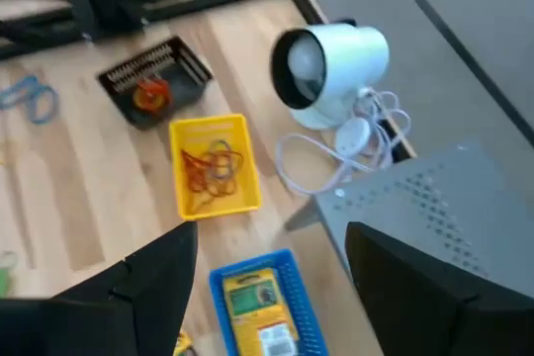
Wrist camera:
Operator: Which vertical direction in image space increases the gripper's clearance from the blue basket seen at (x=277, y=260)?
Robot: Up
Operator: If someone slid the blue basket seen at (x=277, y=260) over to the yellow tray seen at (x=196, y=133), would it travel up or down in the frame?
Robot: Up
Operator: Left or right: which way does the blue basket seen at (x=277, y=260) travel to reach the yellow tray seen at (x=196, y=133) in this shot?
Robot: Left
